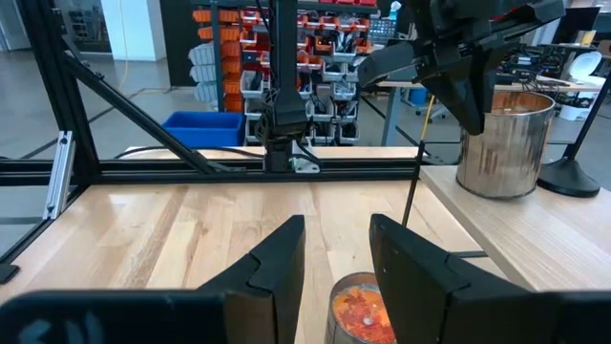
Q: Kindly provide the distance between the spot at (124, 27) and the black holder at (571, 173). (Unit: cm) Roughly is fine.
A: They're about 540 cm apart.
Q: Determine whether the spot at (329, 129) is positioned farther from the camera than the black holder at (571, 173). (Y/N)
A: Y.
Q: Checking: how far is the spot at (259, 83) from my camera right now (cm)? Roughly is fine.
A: Somewhere near 233 cm.
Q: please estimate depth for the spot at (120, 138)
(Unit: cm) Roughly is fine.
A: That's 271 cm.
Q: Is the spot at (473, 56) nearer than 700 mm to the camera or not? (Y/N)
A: Y.
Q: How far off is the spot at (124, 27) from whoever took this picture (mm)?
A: Looks like 4380 mm.
